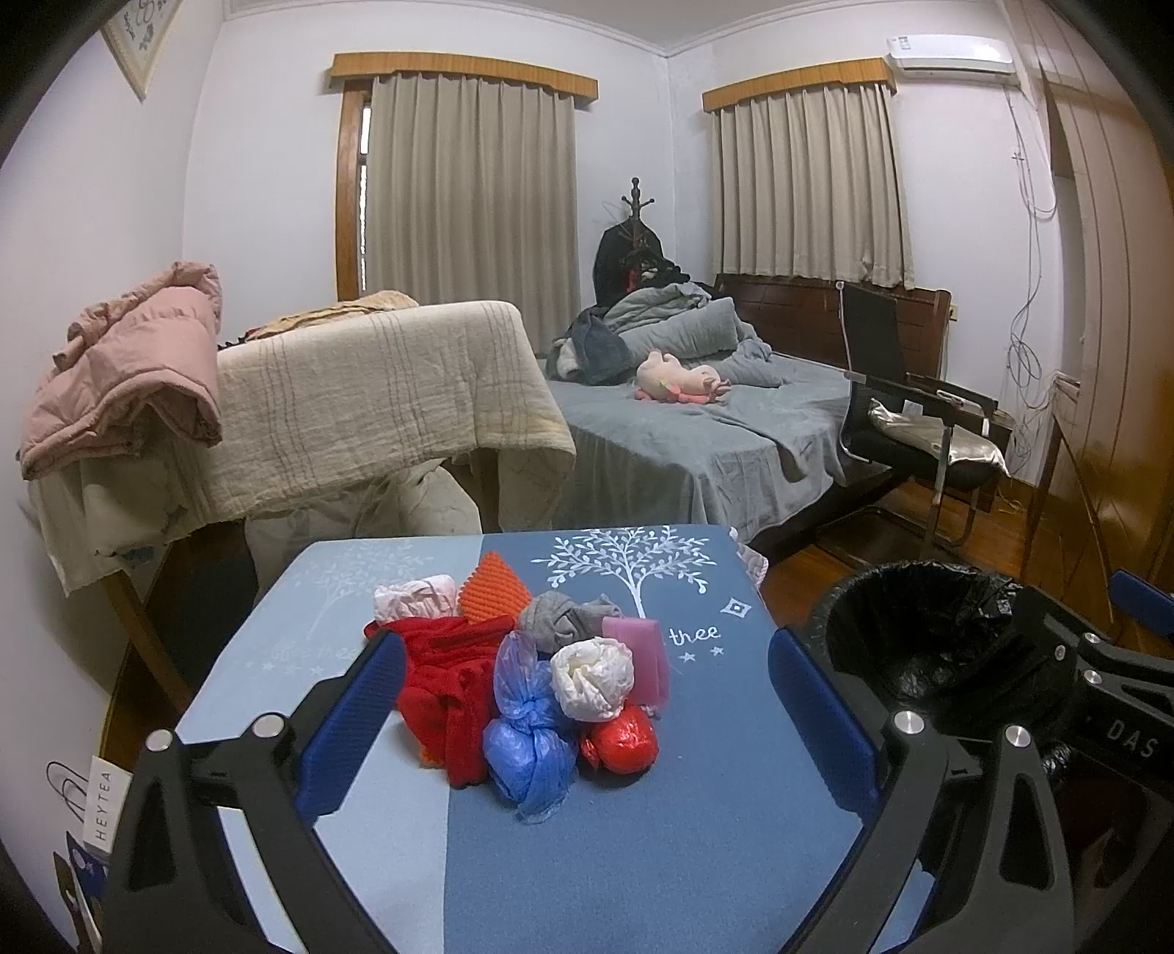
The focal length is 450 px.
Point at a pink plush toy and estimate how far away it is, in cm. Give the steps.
Position in the image: (662, 379)
Endpoints: (636, 373), (729, 383)
Span in the image = √((729 - 636)² + (383 - 373)²) = 94 px
Actual span ≈ 30.3 cm
Distance = focal length × actual span / span in the image = 450 × 30.3 / 94 = 145.1 cm
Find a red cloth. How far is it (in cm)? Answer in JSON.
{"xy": [446, 704], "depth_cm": 26.0}
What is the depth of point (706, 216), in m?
2.846
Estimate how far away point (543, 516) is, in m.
0.898
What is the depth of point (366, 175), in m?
1.859
